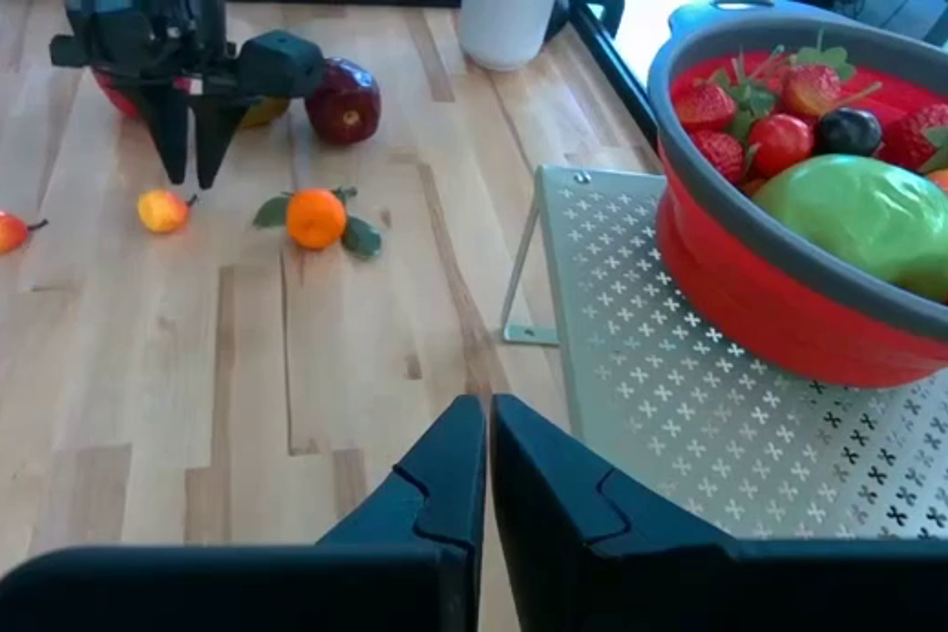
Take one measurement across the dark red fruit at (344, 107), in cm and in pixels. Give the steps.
Actual span ≈ 6.6 cm
Endpoints: (327, 141), (364, 70)
Span in pixels = √((364 - 327)² + (141 - 70)²) = 80 px
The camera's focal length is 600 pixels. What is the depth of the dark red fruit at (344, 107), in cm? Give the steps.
Depth = focal length × actual span / span in pixels = 600 × 6.6 / 80 = 49.5 cm
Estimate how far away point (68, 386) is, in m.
0.356
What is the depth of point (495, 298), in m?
0.439
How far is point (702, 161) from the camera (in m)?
0.201
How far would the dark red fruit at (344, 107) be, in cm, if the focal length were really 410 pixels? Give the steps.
Depth = focal length × actual span / span in pixels = 410 × 6.6 / 80 = 33.8 cm
